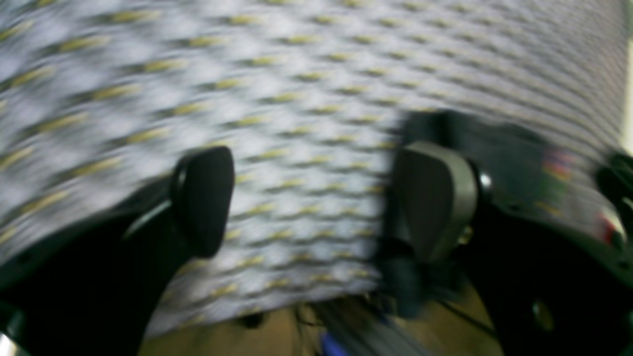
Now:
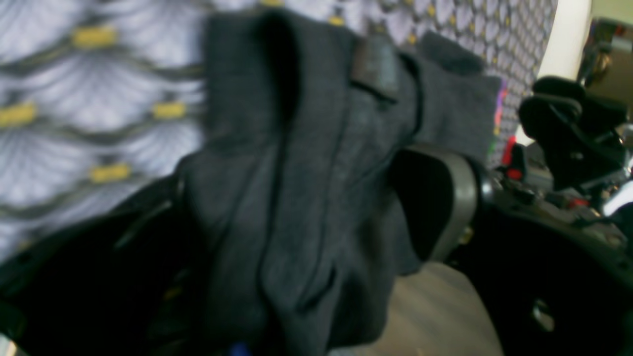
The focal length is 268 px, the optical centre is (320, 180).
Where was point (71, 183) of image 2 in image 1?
[344, 165]
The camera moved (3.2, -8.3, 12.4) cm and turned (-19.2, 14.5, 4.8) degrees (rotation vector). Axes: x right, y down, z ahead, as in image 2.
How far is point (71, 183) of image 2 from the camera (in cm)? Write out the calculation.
In image 1: (344, 165)
Lens distortion: small
Without the rotation = (344, 165) rotated by (19.2, -14.5, -4.8) degrees = (269, 69)
Shift in x = 269 - 71 = 198 px
Pixels from centre = 269 - 320 = -51 px
Depth = (focal length * move right - pixels from centre * move ahead) / shift = (268 * 3.2 - (-51) * 12.4) / 198 = (857.6 - (-632.4)) / 198 = 1490 / 198 = 7.5 cm
